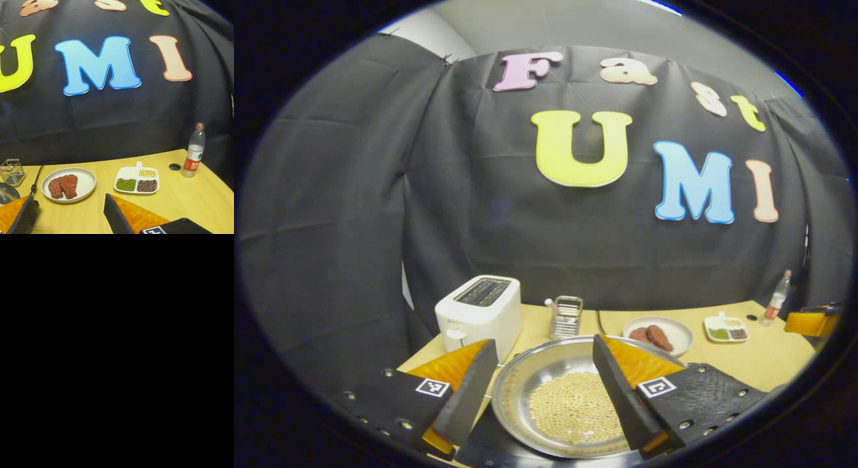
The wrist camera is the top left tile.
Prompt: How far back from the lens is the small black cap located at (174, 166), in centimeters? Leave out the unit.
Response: 57.5

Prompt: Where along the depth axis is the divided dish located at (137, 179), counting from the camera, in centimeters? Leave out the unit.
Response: 48.0

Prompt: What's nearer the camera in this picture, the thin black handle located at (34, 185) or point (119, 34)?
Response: thin black handle located at (34, 185)

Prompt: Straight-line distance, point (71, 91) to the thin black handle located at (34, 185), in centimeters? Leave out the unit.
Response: 48.0

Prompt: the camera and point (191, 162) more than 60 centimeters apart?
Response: No

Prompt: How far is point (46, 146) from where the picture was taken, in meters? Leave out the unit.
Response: 0.635

